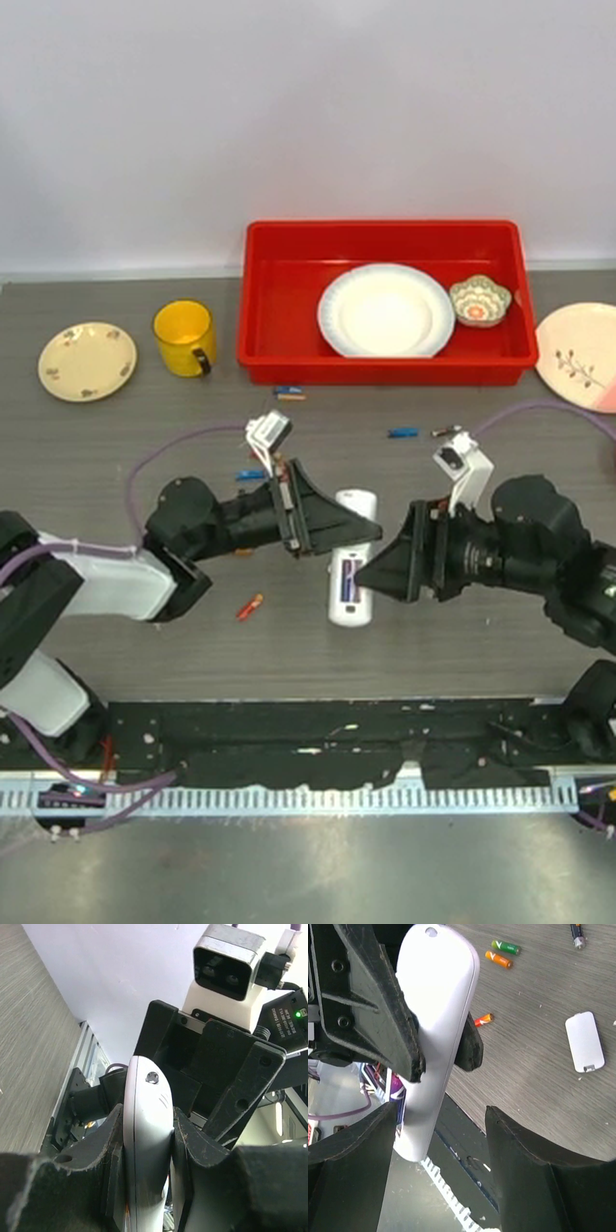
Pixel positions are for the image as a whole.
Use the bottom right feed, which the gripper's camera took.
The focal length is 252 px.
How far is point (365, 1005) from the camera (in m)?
0.12
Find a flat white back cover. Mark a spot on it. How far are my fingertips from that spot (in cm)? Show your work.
Where the fingertips would meet: at (440, 1108), depth: about 14.9 cm
Flat white back cover: at (584, 1041), depth: about 25.1 cm
Ahead = object depth - fingertip depth = 25.1 - 14.9 = 10.2 cm
Right of the fingertips: about 14.3 cm
Down from the fingertips: about -5.4 cm
Straight-line distance = sqrt(ahead^2 + right^2 + down^2) = sqrt(10.2^2 + 14.3^2 + (-5.4)^2) = 18.4 cm
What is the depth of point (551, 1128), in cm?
27.5
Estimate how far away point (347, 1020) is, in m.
0.14
